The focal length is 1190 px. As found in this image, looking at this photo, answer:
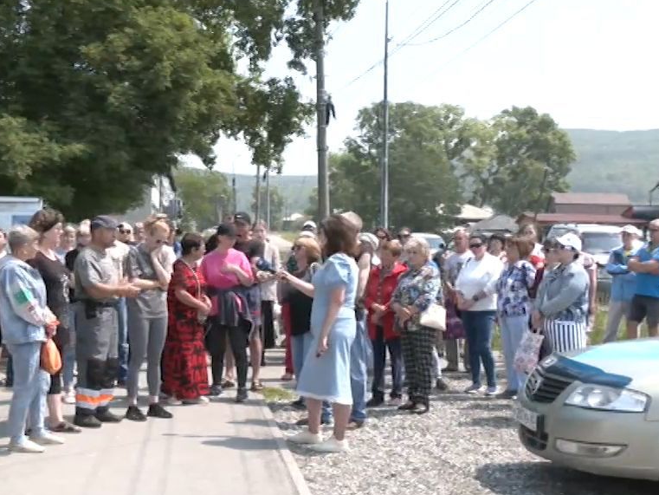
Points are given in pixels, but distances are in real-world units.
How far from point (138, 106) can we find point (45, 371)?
52.2 feet

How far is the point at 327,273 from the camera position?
32.0 feet

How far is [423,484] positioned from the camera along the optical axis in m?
8.92

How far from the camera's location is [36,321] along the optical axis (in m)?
8.97

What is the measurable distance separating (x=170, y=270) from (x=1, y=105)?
14.6 meters

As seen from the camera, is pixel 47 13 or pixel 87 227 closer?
pixel 87 227

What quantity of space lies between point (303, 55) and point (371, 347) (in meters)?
19.5

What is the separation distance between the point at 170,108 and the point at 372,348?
531 inches

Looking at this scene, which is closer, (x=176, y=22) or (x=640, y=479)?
(x=640, y=479)

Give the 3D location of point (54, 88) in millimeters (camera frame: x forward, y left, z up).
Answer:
(24928, 5818, 3356)

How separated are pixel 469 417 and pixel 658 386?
394 cm

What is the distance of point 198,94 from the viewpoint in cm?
2538

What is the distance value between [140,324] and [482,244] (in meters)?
5.47

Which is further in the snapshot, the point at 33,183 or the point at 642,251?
the point at 33,183

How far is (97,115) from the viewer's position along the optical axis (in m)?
24.5

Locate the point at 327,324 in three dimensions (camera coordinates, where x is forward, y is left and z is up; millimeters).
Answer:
(9649, 17, -628)

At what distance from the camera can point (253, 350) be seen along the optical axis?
13761 mm

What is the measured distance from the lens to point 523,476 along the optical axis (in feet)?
30.7

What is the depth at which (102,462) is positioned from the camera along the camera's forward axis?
8945 mm

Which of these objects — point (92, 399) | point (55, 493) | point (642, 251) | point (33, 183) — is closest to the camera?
point (55, 493)

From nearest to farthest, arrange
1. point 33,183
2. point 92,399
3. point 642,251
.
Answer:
point 92,399
point 642,251
point 33,183

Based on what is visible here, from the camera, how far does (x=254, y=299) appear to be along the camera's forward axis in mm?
12828

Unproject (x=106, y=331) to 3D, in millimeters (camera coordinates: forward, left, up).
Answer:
(10325, 1964, -738)
